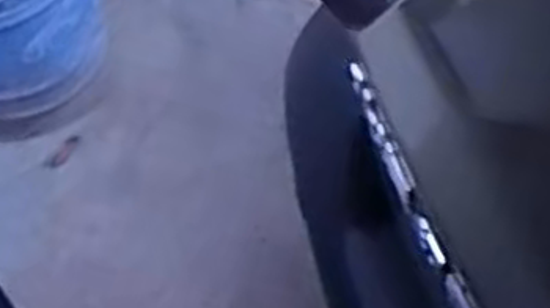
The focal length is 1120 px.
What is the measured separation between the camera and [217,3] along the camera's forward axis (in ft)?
5.730

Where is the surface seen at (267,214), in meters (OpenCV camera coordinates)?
(-0.009, 0.080, 1.489)

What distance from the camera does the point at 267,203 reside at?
149.8cm

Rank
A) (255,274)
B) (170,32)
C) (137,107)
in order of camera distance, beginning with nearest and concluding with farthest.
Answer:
1. (255,274)
2. (137,107)
3. (170,32)

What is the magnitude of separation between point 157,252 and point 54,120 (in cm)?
25.3

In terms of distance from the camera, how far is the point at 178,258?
147.8 cm

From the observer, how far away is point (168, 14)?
1.766 metres

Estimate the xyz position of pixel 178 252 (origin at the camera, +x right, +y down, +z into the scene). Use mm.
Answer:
(-126, 128, 1483)

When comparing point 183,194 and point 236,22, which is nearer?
point 183,194

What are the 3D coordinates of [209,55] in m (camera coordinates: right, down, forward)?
(-0.101, -0.152, 1.730)

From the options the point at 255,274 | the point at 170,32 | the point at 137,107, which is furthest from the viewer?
the point at 170,32

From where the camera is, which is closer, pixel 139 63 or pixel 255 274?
pixel 255 274

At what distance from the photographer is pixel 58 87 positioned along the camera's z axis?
155.4 cm

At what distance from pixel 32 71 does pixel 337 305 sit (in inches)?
35.47

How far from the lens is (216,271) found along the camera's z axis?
145.9cm

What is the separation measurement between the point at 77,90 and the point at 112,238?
218 mm

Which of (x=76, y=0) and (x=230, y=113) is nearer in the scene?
(x=76, y=0)

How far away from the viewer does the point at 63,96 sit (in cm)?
156.8

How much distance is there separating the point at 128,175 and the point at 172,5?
0.343 meters

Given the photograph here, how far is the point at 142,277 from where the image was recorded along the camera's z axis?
1.471 m

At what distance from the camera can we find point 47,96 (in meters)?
1.558

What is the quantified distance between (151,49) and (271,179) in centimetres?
36.4

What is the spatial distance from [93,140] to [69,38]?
15.7 centimetres
